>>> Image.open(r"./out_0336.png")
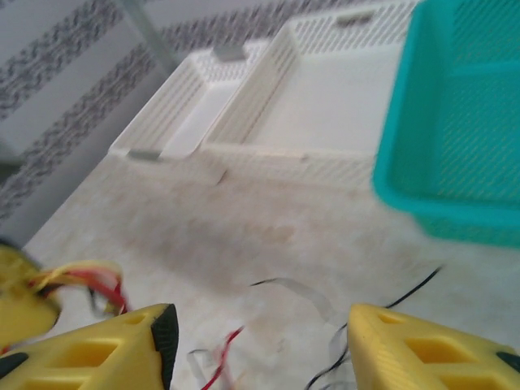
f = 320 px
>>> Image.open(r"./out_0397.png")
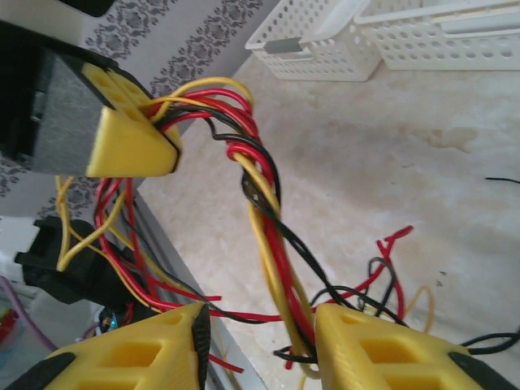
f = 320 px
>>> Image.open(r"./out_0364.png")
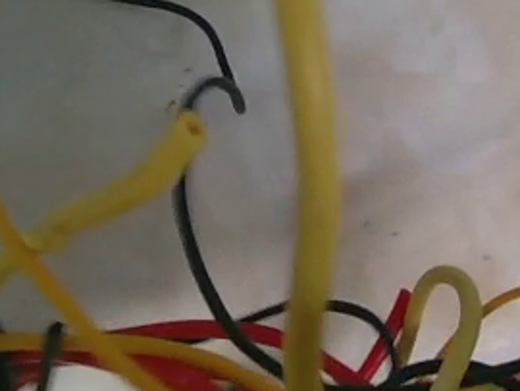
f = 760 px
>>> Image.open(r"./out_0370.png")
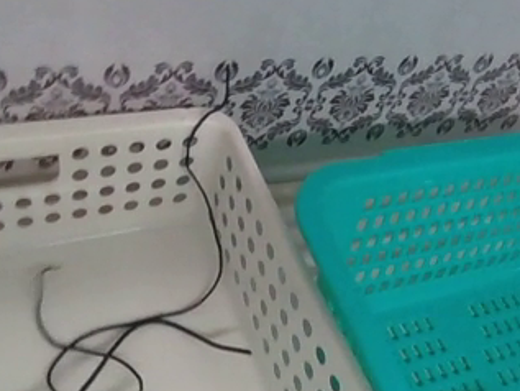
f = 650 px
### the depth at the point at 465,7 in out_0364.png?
I'd estimate 0.186m.

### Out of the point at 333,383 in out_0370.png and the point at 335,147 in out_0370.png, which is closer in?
That would be the point at 333,383 in out_0370.png.

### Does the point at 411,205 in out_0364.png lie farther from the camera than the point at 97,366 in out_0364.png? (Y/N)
Y

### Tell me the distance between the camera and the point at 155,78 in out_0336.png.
It's roughly 0.874m from the lens.

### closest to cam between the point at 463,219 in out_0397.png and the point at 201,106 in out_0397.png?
It looks like the point at 201,106 in out_0397.png is nearer.

